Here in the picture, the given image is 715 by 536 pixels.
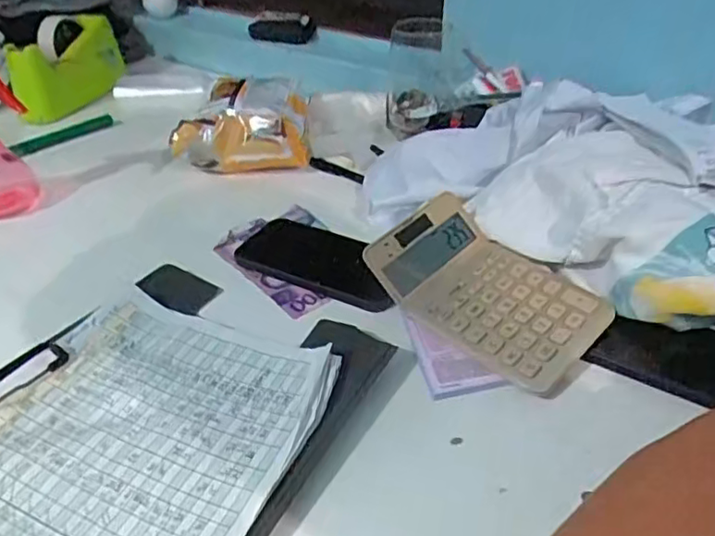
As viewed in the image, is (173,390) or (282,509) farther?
(173,390)

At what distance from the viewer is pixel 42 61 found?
33.24 inches

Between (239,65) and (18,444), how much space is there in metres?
0.785

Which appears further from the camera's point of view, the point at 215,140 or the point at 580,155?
the point at 215,140

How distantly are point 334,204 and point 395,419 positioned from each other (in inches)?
11.56

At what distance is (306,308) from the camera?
51.3 centimetres

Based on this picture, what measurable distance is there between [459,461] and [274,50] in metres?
0.771

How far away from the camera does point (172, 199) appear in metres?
0.665

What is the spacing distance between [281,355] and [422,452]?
0.407ft

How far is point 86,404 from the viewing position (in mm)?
429

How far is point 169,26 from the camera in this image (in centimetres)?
109.3

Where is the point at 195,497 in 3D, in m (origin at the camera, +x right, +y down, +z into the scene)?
(-0.095, 0.135, 0.365)

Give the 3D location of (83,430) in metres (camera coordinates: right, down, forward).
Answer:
(-0.181, 0.107, 0.411)

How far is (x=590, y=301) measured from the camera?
1.516ft

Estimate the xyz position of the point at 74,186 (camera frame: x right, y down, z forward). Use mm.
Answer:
(-339, -98, 738)

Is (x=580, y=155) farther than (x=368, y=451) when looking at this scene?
Yes

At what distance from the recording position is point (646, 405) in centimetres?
41.4

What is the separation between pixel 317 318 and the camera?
1.592 ft

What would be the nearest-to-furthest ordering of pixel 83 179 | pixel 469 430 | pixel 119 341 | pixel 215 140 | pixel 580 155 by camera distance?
pixel 469 430 → pixel 119 341 → pixel 580 155 → pixel 215 140 → pixel 83 179

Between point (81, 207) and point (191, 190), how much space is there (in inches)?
4.82

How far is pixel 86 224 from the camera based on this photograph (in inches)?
25.55

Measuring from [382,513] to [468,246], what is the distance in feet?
0.778

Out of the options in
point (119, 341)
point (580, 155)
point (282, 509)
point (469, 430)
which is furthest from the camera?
point (580, 155)
